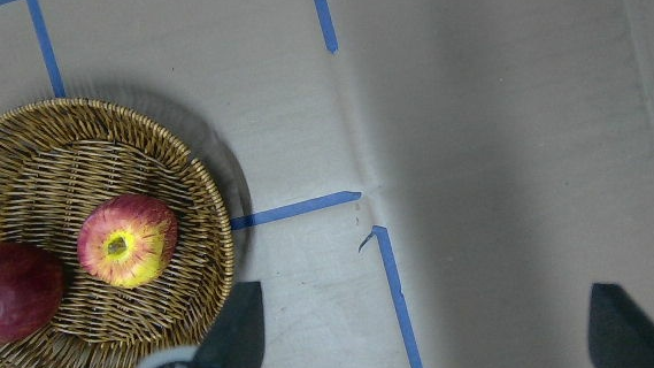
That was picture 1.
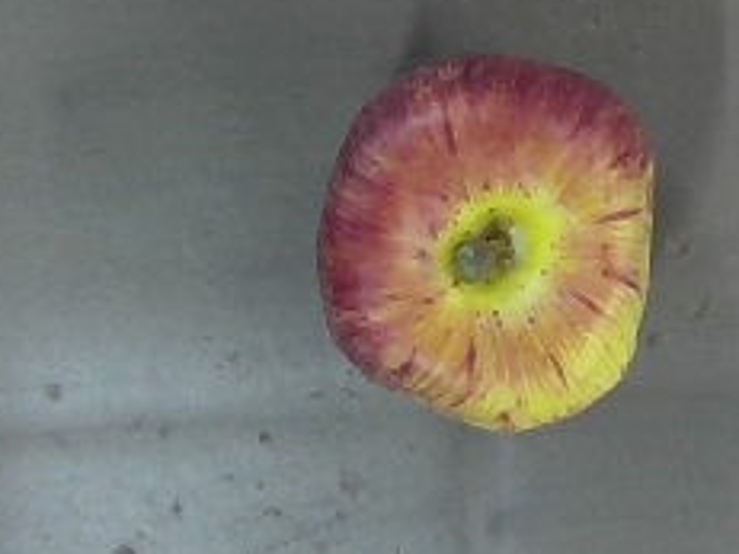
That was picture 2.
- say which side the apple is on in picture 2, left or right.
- right
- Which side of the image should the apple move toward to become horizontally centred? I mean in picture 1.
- right
